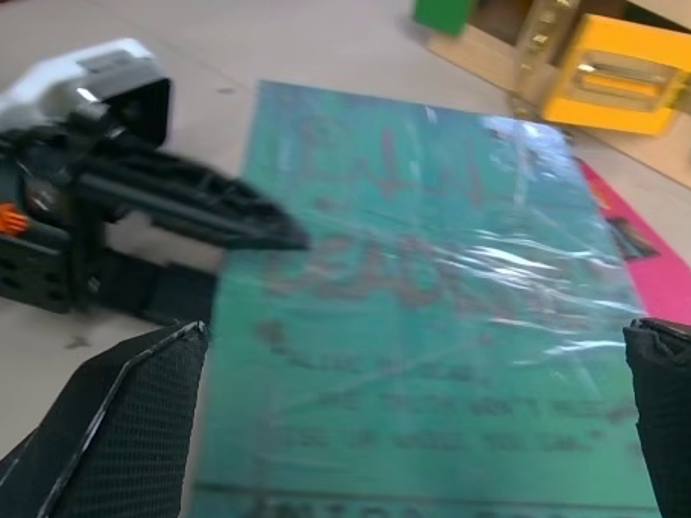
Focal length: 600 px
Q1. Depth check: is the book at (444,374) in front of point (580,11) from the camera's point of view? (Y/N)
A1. Y

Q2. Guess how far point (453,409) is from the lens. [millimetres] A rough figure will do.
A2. 165 millimeters

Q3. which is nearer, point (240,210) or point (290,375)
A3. point (290,375)

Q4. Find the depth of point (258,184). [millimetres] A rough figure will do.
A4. 216 millimeters

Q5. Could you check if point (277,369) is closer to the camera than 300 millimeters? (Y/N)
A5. Y

